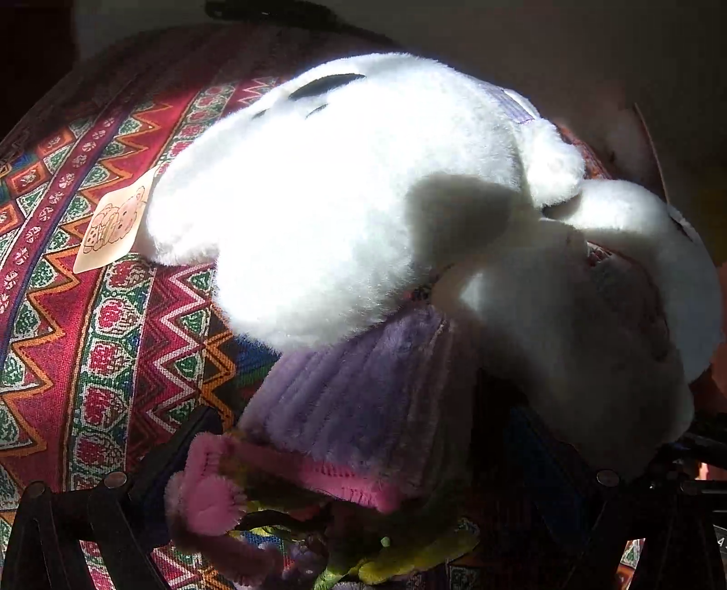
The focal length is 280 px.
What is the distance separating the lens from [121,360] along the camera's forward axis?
0.355 ft

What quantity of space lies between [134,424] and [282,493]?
0.071m

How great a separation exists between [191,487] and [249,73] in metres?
0.317

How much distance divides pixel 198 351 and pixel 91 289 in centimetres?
7.0

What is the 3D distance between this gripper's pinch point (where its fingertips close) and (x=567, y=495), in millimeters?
92

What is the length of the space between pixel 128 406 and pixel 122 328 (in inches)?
1.42

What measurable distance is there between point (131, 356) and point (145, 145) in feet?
0.505

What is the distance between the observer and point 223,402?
118 mm

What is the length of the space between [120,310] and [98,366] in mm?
29

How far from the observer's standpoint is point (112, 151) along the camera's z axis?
5.92 inches

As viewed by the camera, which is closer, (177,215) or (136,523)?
(136,523)

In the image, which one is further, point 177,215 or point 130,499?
point 177,215

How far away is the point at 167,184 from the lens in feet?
0.345

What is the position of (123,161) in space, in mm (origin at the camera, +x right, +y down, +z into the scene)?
(-160, -100, 151)

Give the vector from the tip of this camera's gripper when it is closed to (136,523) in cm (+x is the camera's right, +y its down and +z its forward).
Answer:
(-6.5, 2.9, -7.2)

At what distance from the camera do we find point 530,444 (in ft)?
0.274

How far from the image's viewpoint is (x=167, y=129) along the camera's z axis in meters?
0.172

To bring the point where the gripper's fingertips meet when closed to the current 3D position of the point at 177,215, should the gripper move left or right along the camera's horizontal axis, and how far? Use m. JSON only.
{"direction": "left", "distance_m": 0.072}

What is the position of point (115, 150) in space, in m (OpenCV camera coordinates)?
(-0.173, -0.113, 0.152)

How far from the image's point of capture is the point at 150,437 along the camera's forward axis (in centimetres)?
10.0

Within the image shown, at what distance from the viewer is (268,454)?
0.090 metres

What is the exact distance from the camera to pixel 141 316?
0.119 m

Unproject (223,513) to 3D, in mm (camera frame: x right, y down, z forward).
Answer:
(-39, 59, 70)
